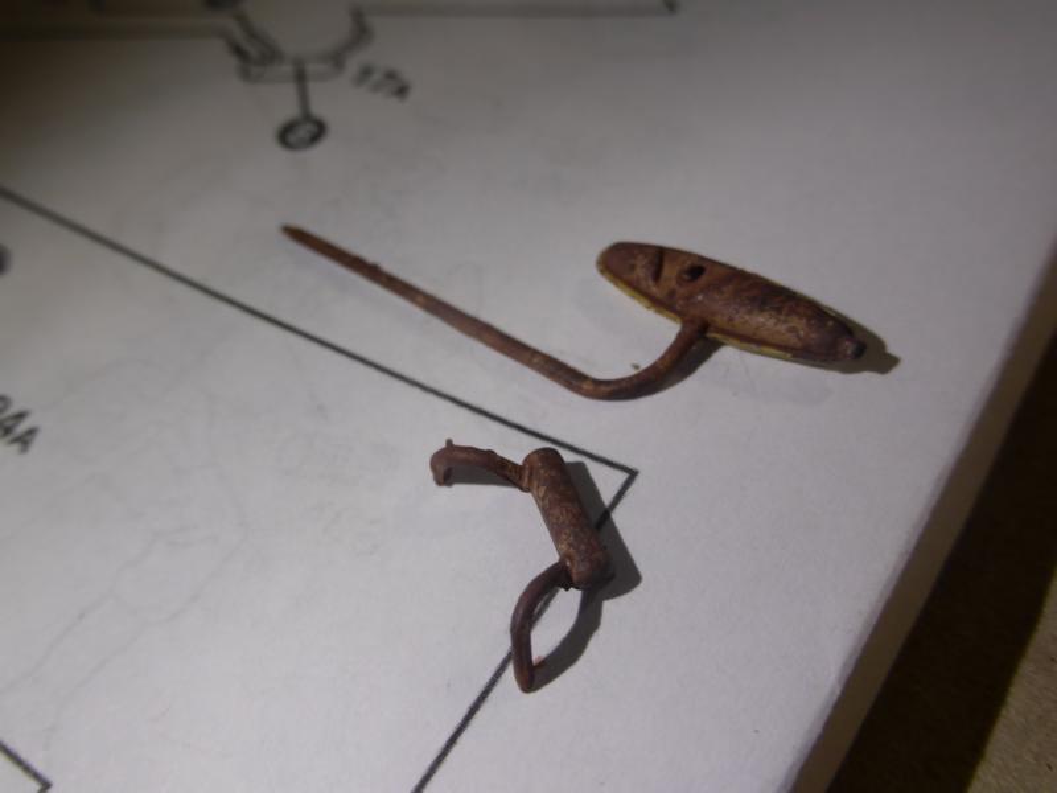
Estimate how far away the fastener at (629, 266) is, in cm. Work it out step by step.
Opposite edges: (285, 225), (864, 350)
Actual span ≈ 5.8 cm
Apparent span = √((864 - 285)² + (350 - 225)²) = 592 px
Focal length ≈ 1070 px
Distance from the camera = focal length × actual span / apparent span = 1070 × 5.8 / 592 = 10.5 cm
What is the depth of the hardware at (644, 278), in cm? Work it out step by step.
Opposite edges: (283, 227), (866, 347)
Actual span ≈ 5.8 cm
Apparent span = √((866 - 283)² + (347 - 227)²) = 595 px
Distance from the camera = focal length × actual span / apparent span = 1070 × 5.8 / 595 = 10.4 cm
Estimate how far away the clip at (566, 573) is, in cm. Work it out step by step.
Opposite edges: (436, 451), (533, 687)
Actual span ≈ 2.0 cm
Apparent span = √((533 - 436)² + (687 - 451)²) = 255 px
Distance from the camera = focal length × actual span / apparent span = 1070 × 2.0 / 255 = 8.4 cm
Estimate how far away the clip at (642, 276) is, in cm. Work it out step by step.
Opposite edges: (285, 225), (865, 349)
Actual span ≈ 5.8 cm
Apparent span = √((865 - 285)² + (349 - 225)²) = 593 px
Distance from the camera = focal length × actual span / apparent span = 1070 × 5.8 / 593 = 10.5 cm
